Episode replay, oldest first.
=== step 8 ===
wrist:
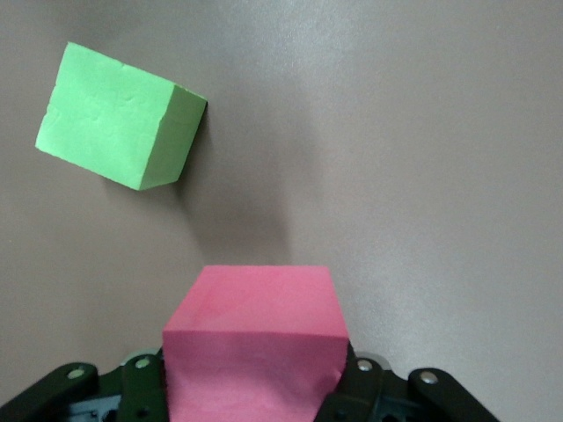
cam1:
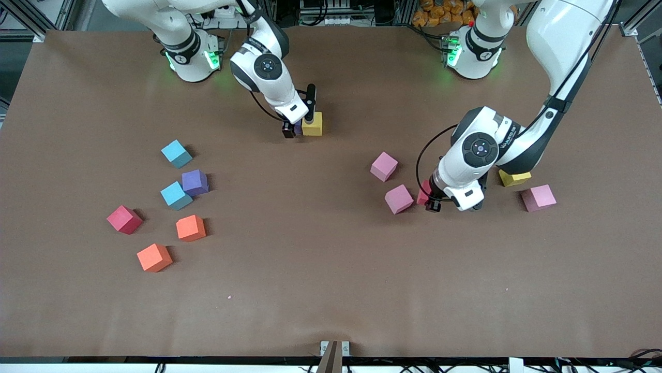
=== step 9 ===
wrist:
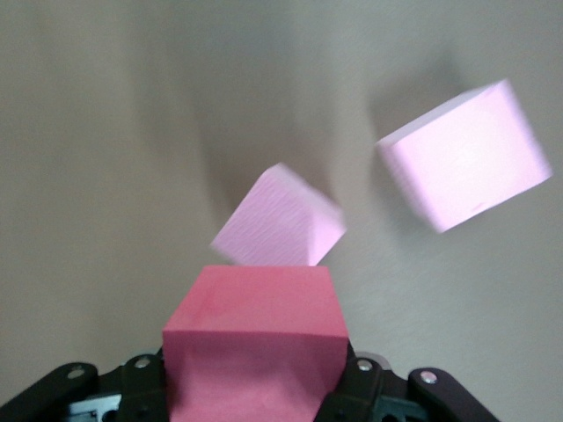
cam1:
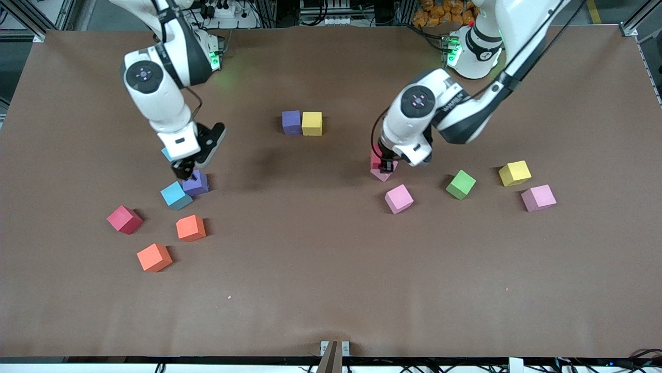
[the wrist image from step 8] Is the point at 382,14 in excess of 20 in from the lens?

Nope

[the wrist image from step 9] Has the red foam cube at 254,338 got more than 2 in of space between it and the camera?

Yep

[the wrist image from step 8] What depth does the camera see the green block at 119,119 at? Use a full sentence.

From where the picture was taken, the green block at 119,119 is about 6.9 in away.

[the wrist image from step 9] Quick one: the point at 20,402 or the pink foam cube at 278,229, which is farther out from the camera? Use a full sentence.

Of the pink foam cube at 278,229 and the point at 20,402, the one farther from the camera is the pink foam cube at 278,229.

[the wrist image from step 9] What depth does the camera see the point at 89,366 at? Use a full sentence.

Relative to the camera, the point at 89,366 sits at a depth of 4.4 in.

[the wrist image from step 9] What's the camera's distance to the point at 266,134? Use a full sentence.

From where the picture was taken, the point at 266,134 is about 10.1 in away.

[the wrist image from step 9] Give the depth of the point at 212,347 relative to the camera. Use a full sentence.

The camera's distance to the point at 212,347 comes out to 4.3 in.

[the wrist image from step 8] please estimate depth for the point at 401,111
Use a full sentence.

The image puts the point at 401,111 at a depth of 8.8 in.

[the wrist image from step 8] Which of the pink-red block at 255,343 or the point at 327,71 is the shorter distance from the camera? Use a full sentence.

Between the pink-red block at 255,343 and the point at 327,71, the one more in the foreground is the pink-red block at 255,343.

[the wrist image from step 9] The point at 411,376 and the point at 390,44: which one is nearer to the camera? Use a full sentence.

In the comparison between the point at 411,376 and the point at 390,44, the closer to the camera is the point at 411,376.

